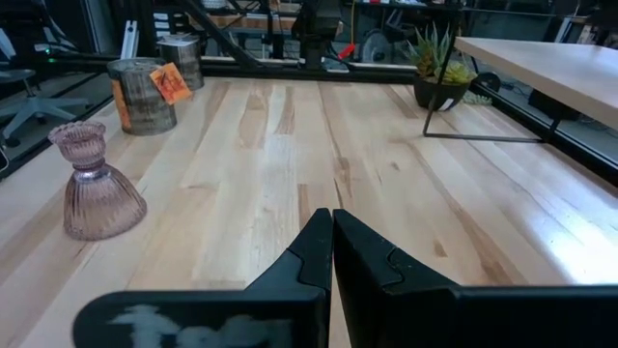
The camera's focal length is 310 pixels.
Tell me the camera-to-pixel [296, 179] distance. Roughly 37.2 cm from the viewpoint.
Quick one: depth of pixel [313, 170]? The camera is 39.1 cm from pixel [313, 170].
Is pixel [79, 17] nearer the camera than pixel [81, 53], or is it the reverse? I'd say pixel [81, 53].
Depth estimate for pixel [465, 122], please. I'd say 54.9 cm.
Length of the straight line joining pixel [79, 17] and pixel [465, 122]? ~387.3 cm
